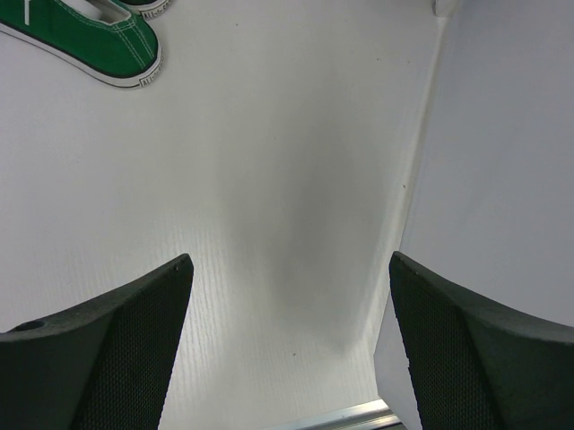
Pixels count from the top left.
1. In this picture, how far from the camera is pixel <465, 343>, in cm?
It's roughly 8.2cm from the lens.
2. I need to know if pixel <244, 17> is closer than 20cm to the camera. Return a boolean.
False
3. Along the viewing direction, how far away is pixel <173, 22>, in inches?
It's 13.3in away.
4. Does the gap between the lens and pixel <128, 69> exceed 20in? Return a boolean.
False
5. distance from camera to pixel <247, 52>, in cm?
Around 34.6cm.
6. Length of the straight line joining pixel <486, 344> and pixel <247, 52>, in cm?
Approximately 34.3cm.
